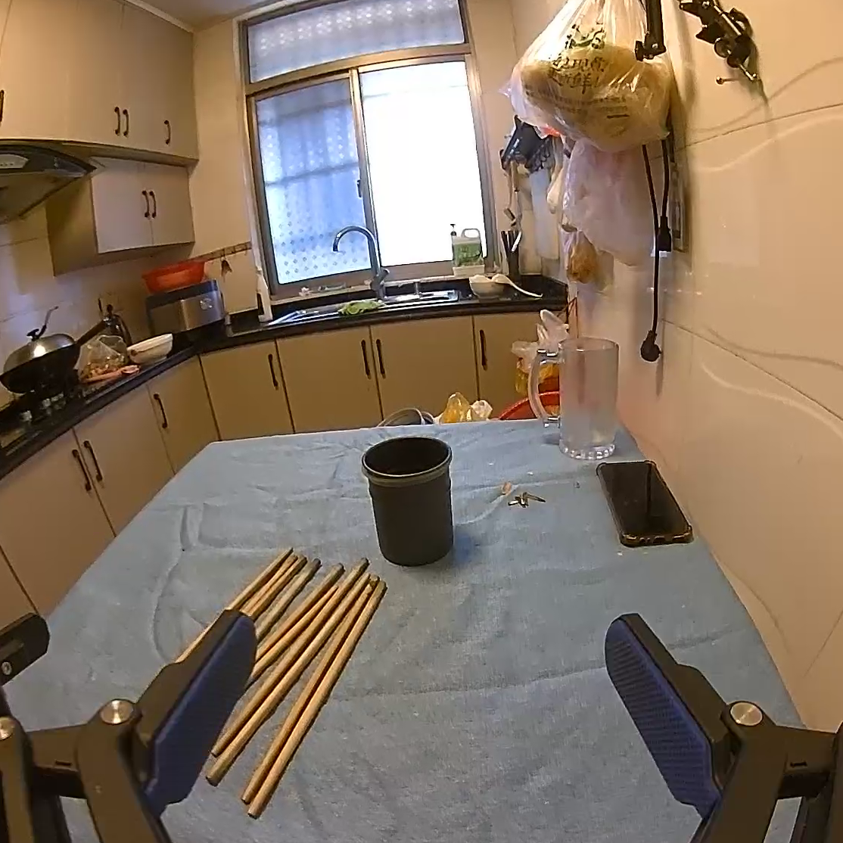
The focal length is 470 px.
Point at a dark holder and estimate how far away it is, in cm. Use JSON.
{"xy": [409, 536], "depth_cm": 42.8}
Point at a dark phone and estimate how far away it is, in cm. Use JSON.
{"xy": [648, 516], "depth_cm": 45.6}
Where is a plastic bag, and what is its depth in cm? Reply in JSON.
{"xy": [607, 201], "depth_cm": 67.4}
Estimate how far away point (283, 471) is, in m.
0.651
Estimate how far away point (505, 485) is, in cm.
55.6
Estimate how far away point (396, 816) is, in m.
0.226
